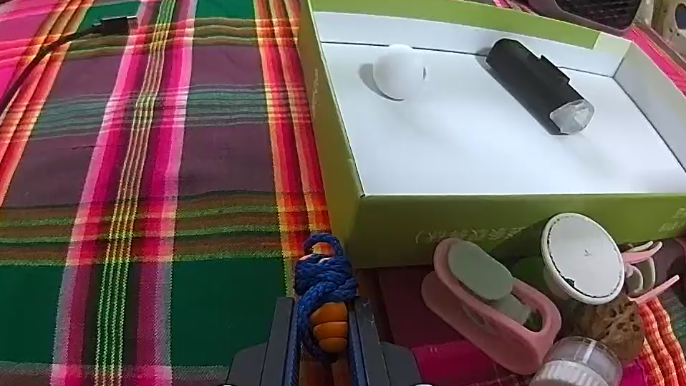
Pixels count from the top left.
Which horizontal direction in the frame leads the plaid cloth located at x=135, y=213 to the white ball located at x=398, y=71?
right
Would the white ball turn out too wide for fingers spreading to 0.53 in? True or false?
true
Up or down in the image: which way must the plaid cloth located at x=135, y=213 move to reach the white ball?
up
Pretend the robot grabs the plaid cloth located at x=135, y=213 and brings it to the green-edged box located at x=457, y=159. Does the gripper carry it left or right in the frame?
right
In the wrist camera image, which vertical direction is the green-edged box located at x=457, y=159 from the white ball? Reply with down or up.
down
